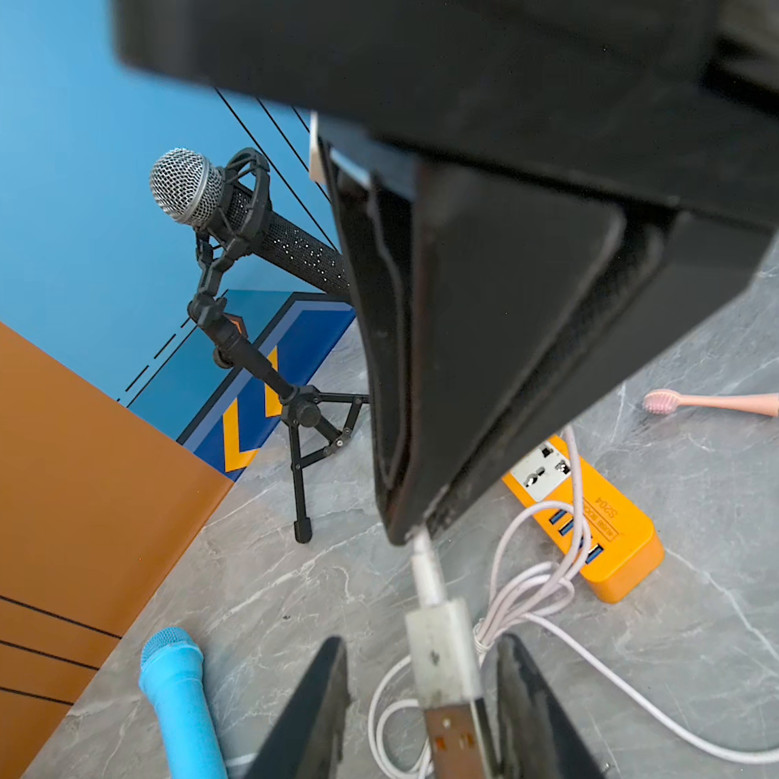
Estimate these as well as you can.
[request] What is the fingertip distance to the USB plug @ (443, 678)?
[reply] 0.3 inches, roughly.
